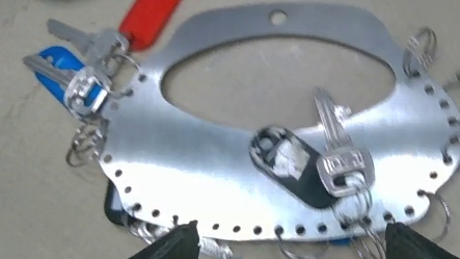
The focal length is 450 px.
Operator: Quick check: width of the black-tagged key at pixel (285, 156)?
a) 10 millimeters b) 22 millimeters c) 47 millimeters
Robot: b
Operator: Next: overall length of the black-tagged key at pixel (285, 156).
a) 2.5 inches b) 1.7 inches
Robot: b
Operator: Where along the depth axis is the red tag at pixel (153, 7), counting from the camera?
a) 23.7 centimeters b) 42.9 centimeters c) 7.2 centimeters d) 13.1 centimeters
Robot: a
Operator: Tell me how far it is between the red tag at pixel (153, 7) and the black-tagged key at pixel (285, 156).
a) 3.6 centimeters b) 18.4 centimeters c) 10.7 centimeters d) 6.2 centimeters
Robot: c
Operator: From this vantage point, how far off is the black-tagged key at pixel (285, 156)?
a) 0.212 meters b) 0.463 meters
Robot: a
